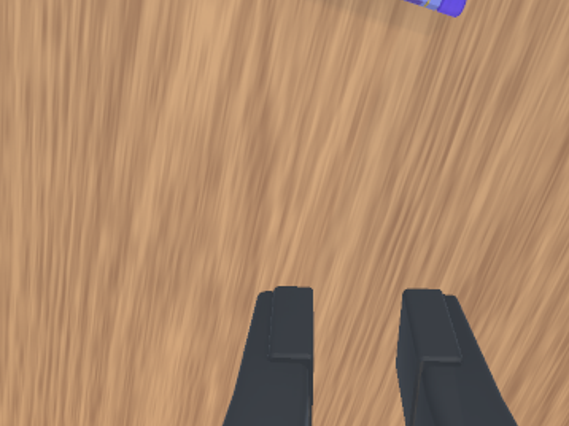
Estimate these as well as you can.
How long is a straight line from the fingertips to the spot at pixel x=35, y=377?
=> 0.315 m
How far off is the spot at pixel x=321, y=162 from whoever took this picture?
=> 0.312 m
